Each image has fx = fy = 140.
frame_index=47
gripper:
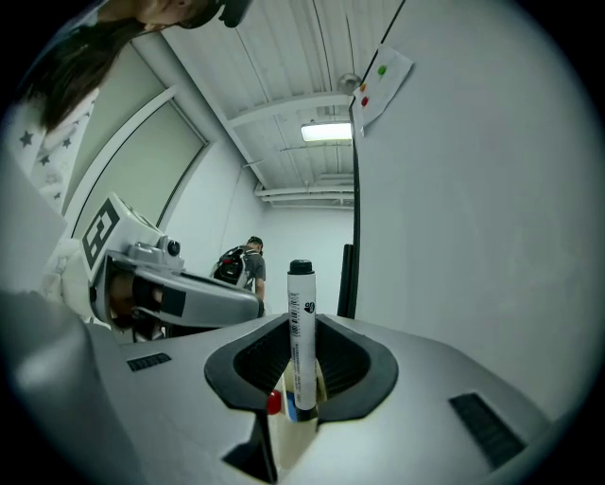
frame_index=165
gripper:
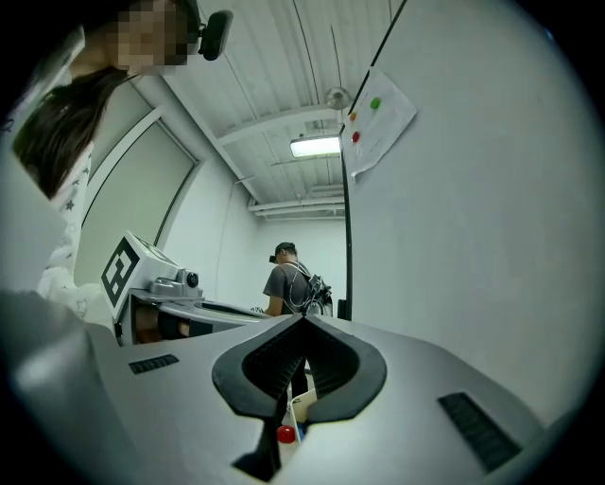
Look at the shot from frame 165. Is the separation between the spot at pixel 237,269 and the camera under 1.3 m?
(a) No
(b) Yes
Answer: (a)
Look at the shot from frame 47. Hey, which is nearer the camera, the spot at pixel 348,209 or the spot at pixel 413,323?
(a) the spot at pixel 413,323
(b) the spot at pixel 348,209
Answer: (a)
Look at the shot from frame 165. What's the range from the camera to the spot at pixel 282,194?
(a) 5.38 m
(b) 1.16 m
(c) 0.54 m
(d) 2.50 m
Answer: (d)
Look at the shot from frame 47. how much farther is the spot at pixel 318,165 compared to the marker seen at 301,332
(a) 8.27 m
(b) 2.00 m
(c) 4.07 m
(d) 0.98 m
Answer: (b)
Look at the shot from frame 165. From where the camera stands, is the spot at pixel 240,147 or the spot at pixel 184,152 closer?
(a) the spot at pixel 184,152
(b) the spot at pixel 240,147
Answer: (a)
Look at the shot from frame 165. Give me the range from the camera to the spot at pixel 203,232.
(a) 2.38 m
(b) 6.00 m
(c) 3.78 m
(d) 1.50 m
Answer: (d)
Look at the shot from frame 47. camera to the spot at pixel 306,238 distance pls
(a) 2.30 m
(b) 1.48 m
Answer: (a)
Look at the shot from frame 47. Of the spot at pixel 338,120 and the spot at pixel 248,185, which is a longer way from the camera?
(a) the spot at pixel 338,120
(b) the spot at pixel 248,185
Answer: (b)
